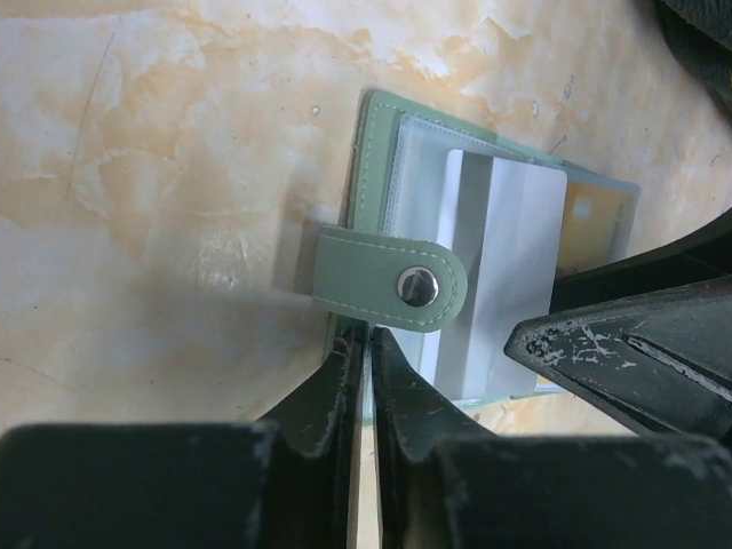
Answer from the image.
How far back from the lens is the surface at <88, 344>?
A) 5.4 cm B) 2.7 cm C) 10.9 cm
C) 10.9 cm
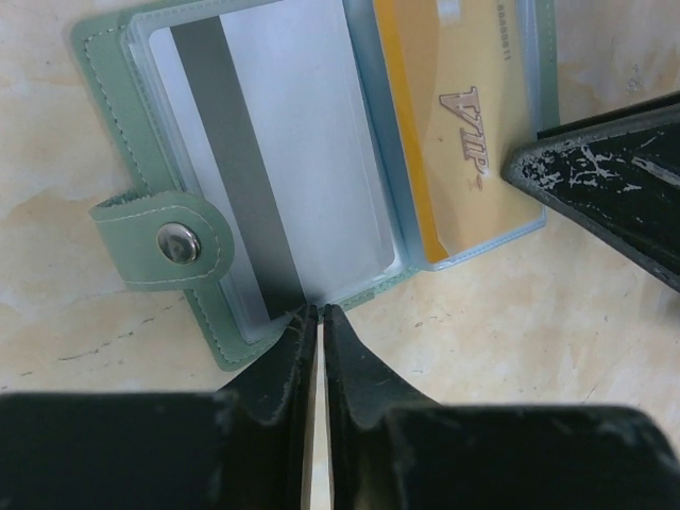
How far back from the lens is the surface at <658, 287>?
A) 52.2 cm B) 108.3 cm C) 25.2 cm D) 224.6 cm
C) 25.2 cm
